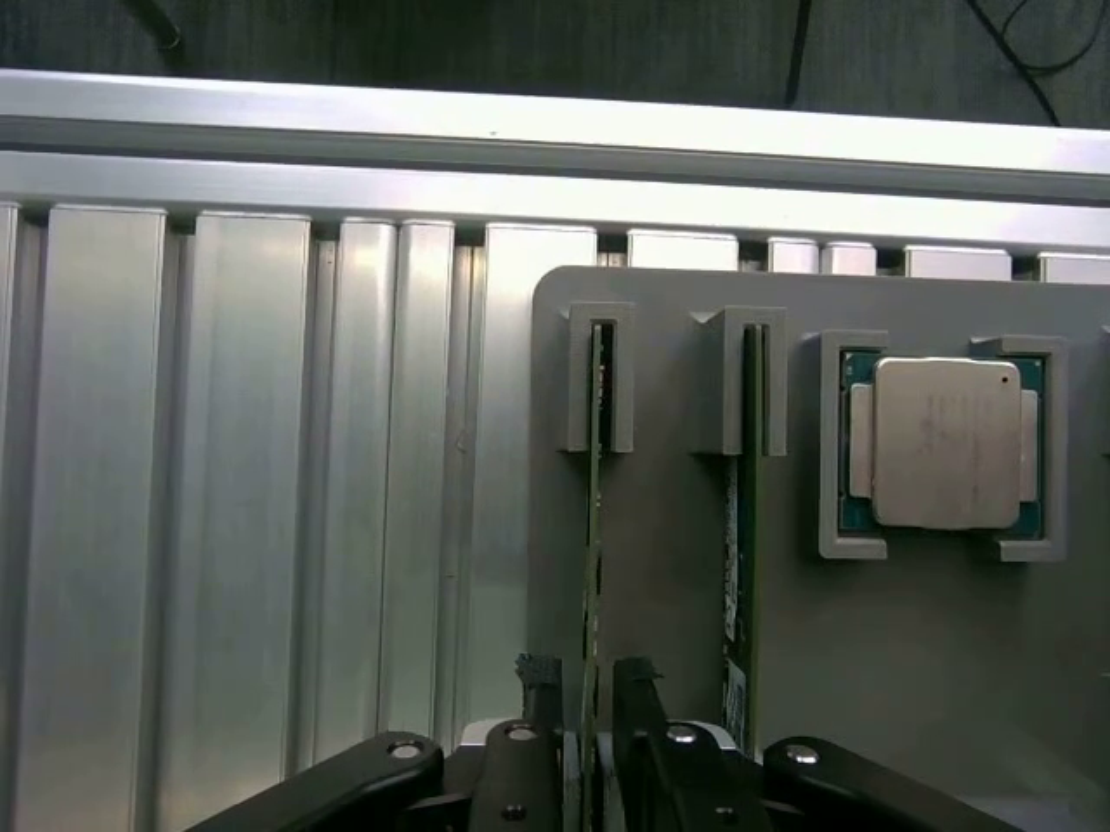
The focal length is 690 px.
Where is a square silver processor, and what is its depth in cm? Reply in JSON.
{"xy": [946, 416], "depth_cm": 17.1}
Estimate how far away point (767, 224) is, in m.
0.19
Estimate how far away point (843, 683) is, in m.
0.18
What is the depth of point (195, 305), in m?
0.18
